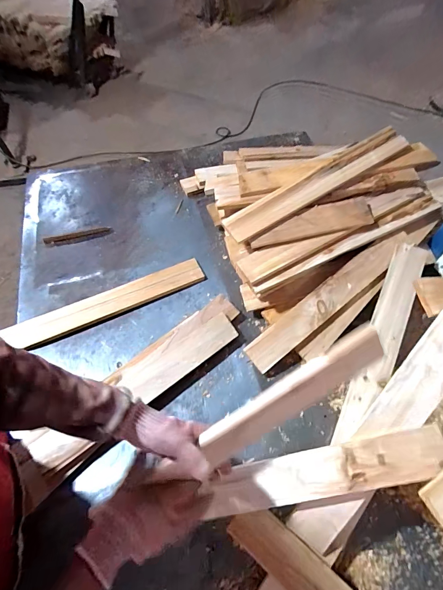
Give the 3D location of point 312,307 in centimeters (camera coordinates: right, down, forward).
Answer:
(20.5, 2.8, 73.6)

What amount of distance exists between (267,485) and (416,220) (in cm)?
66.1

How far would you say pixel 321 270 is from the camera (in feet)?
2.620

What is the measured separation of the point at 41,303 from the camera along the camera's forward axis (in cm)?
81.2

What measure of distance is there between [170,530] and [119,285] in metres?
0.554

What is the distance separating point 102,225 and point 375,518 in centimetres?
94.5

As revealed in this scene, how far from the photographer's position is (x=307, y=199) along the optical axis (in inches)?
29.33

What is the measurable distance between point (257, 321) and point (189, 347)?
18.3cm

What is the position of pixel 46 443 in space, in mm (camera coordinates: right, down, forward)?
(-320, 272, 597)

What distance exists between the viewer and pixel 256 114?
7.305ft

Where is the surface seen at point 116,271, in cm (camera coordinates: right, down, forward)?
(-28.3, -6.3, 87.6)

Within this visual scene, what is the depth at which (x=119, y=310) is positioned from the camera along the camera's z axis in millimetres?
794

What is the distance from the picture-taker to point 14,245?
179.1cm

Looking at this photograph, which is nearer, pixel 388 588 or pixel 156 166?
pixel 388 588

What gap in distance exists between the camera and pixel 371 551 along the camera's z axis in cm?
55.9

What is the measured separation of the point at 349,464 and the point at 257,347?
288 millimetres

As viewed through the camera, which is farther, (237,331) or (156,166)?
(156,166)

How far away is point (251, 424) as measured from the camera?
0.480 meters

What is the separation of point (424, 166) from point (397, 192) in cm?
8.9

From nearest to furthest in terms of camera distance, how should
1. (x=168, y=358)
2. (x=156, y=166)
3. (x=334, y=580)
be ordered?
1. (x=334, y=580)
2. (x=168, y=358)
3. (x=156, y=166)

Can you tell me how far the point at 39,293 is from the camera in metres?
0.815

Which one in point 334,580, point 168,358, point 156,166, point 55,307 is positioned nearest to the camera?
point 334,580

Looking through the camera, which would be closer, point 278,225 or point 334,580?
point 334,580
